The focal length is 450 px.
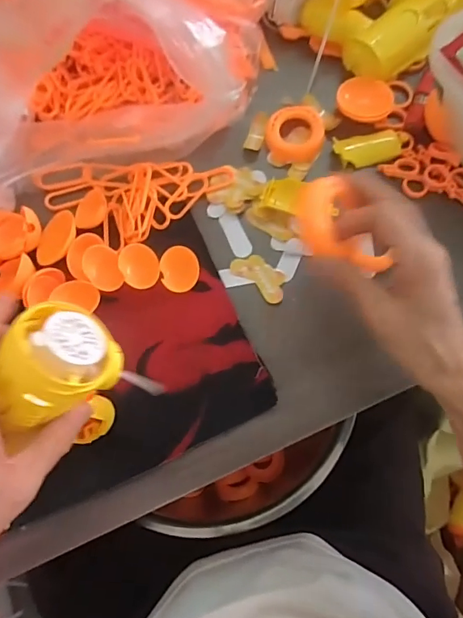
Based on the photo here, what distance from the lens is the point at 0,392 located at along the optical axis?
24.7 centimetres

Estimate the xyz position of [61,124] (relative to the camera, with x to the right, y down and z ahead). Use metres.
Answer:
(-0.171, -0.185, 0.455)

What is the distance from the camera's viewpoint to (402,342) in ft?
0.917

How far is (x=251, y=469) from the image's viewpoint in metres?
0.593

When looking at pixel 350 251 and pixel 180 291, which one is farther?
pixel 180 291

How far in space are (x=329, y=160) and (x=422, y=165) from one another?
0.089 meters

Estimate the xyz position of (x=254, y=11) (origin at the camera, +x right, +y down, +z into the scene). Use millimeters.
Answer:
(24, -305, 462)

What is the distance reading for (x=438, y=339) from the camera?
0.884 ft

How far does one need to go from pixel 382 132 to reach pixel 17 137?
14.17 inches

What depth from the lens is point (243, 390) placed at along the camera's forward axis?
0.384 m

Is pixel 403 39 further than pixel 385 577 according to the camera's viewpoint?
Yes

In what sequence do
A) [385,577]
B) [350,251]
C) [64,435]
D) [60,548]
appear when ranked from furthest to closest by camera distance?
[385,577], [60,548], [350,251], [64,435]

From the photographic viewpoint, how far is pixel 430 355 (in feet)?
0.893

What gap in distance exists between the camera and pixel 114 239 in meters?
0.429

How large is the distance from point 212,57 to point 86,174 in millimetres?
183

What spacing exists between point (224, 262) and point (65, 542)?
0.882ft

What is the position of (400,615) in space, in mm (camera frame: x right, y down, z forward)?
(137, 249, 367)

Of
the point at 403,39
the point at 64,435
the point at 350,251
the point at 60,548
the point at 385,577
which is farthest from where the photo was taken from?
the point at 403,39

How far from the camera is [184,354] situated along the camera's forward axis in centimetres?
39.8

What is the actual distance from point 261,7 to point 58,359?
1.401ft

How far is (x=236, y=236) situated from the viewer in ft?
1.412
